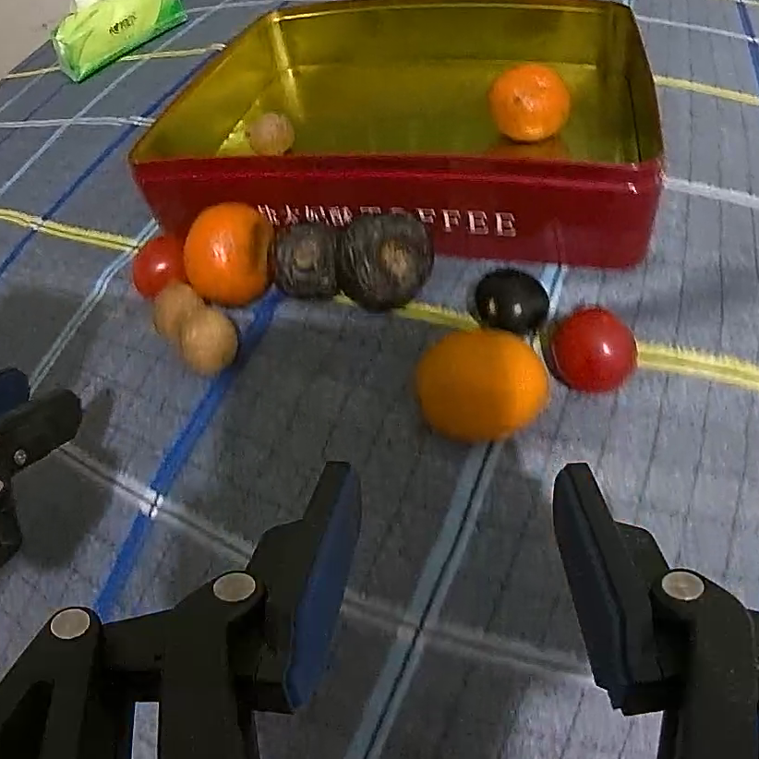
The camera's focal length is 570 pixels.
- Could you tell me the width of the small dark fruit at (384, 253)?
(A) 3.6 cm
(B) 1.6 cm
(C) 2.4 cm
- A
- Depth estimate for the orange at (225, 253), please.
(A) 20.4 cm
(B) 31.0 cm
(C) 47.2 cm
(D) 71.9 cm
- A
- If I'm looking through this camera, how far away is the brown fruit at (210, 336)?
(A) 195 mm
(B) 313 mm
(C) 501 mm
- A
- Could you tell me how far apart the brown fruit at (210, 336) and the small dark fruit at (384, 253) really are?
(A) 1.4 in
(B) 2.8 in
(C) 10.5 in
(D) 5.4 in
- B
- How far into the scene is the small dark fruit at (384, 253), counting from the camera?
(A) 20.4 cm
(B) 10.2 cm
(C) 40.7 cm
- A
